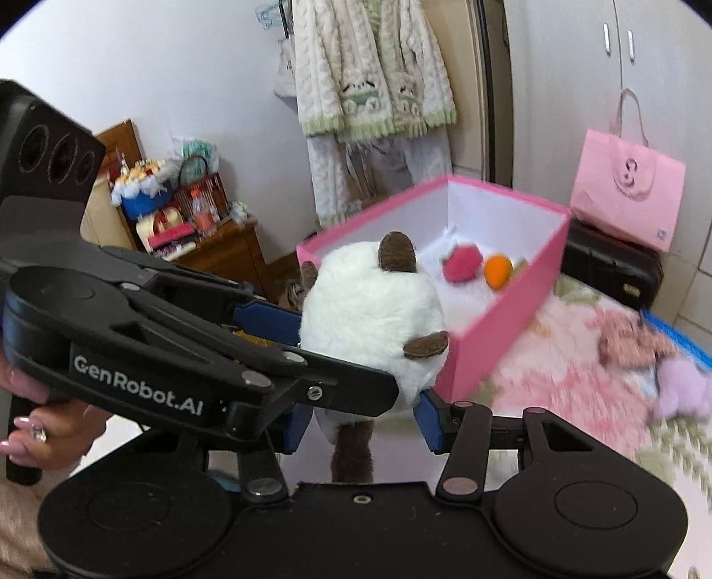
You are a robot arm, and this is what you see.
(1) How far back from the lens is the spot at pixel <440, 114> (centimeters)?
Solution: Around 95.5 centimeters
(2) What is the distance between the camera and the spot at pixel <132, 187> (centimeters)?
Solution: Around 88.9 centimeters
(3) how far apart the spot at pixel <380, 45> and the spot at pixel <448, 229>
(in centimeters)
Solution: Around 76.8 centimeters
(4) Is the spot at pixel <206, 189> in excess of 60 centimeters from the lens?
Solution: Yes
